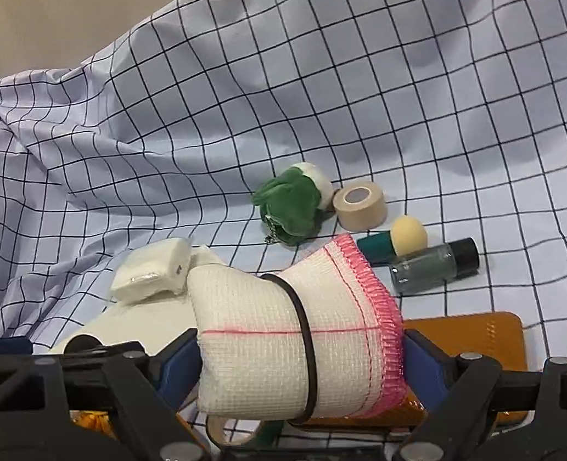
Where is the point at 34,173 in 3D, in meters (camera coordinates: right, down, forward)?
(-0.354, -0.082, 0.501)

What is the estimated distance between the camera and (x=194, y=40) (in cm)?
39.3

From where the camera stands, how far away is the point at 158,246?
1.057 feet

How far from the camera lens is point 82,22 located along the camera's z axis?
439mm

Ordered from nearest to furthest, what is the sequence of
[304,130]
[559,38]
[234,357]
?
[234,357] → [559,38] → [304,130]

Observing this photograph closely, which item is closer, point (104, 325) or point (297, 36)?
point (104, 325)

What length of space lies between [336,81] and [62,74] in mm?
378

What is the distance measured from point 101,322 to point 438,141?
1.140ft

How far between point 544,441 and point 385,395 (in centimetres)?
7.5

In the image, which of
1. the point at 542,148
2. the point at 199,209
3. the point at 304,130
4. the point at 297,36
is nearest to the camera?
the point at 542,148

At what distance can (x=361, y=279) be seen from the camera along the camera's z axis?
14.1cm

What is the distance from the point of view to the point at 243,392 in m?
0.115

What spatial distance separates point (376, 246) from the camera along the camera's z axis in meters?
0.328

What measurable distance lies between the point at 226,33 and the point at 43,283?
0.365m

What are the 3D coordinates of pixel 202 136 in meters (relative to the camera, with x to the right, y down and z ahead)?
(-0.092, -0.106, 0.450)

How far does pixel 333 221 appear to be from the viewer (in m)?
0.404

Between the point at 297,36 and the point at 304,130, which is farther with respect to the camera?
the point at 304,130

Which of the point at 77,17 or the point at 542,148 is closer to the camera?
the point at 542,148

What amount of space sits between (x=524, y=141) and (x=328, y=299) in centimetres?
30.0

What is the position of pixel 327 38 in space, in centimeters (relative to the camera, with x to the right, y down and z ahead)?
(4.1, -18.3, 36.1)

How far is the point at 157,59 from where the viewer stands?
40.8cm

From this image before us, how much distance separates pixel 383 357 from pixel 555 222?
0.263m

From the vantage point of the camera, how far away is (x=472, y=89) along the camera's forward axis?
332 mm
